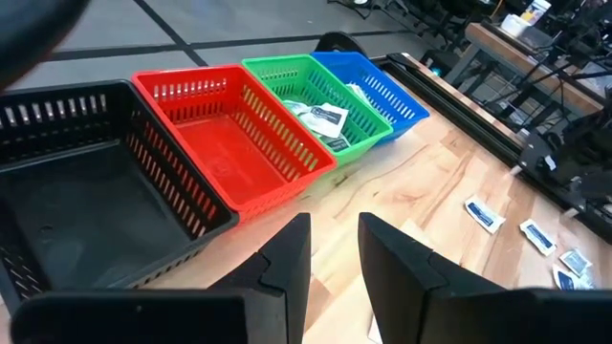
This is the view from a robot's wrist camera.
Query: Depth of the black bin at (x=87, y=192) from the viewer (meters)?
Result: 0.225 m
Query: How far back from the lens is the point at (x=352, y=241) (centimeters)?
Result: 29.6 cm
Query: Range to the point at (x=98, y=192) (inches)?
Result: 9.0 in
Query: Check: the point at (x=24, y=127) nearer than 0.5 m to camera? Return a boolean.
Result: True
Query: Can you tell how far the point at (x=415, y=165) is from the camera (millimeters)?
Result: 434 mm
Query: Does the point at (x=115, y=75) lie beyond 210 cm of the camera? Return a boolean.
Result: False
